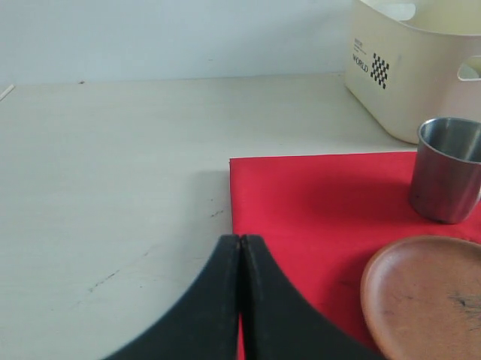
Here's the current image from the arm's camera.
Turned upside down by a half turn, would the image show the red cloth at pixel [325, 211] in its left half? yes
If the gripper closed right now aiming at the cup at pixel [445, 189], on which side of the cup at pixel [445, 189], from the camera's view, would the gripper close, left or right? left
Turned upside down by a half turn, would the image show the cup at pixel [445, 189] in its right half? no
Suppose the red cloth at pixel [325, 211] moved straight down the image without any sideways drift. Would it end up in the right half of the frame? yes
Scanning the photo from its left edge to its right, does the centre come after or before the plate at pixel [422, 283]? before
